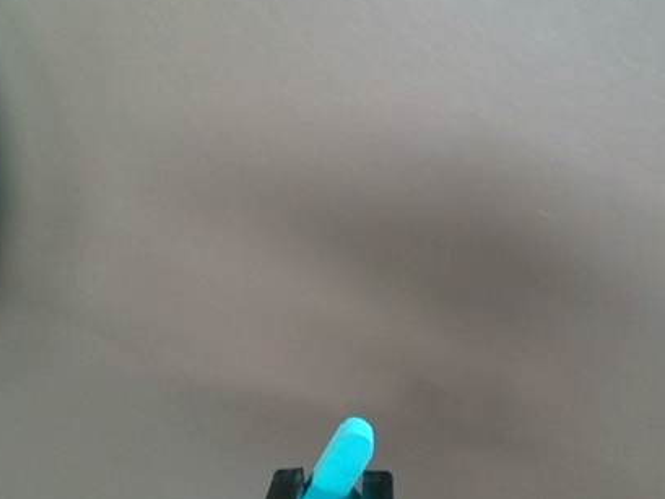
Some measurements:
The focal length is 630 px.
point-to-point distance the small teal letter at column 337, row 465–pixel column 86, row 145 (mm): 145
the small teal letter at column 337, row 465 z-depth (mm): 145
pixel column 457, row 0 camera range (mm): 189
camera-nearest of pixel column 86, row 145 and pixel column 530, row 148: pixel column 530, row 148
